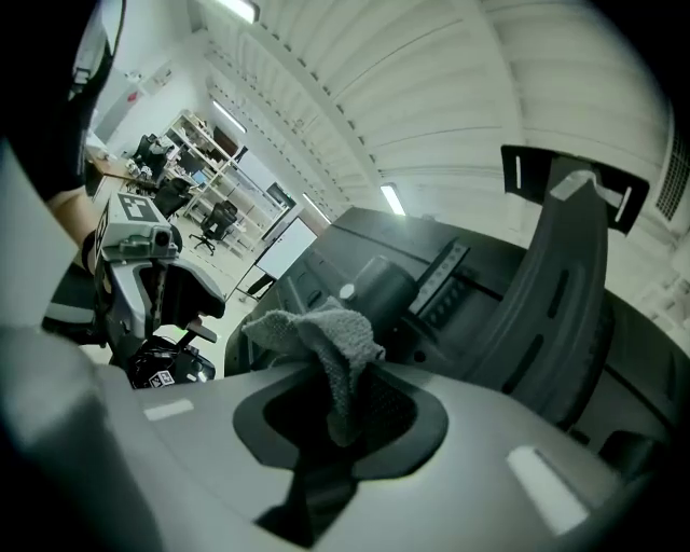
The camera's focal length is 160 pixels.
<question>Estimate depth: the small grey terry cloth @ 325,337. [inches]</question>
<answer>3.7 inches</answer>
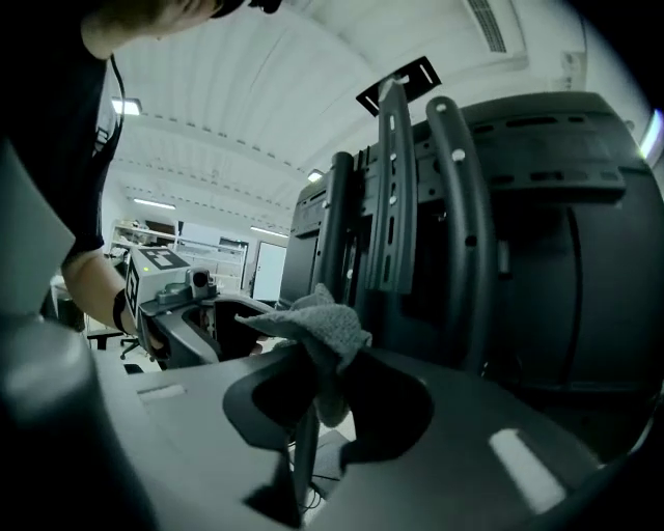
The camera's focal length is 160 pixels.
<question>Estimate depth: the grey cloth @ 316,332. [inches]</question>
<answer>3.3 inches</answer>
